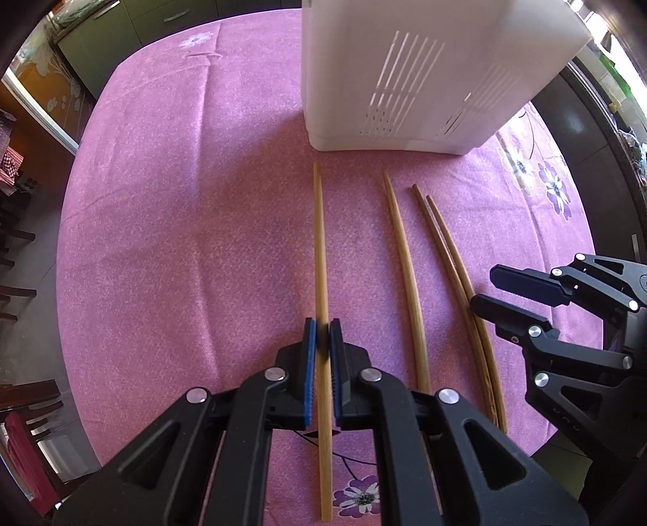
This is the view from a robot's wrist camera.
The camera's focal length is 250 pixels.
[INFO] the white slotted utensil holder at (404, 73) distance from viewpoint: 8 cm
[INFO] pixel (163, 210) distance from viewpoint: 14 cm
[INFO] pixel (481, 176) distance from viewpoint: 16 cm
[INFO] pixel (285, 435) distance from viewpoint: 12 cm
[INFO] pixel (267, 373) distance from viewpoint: 8 cm
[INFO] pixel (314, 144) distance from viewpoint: 15 cm
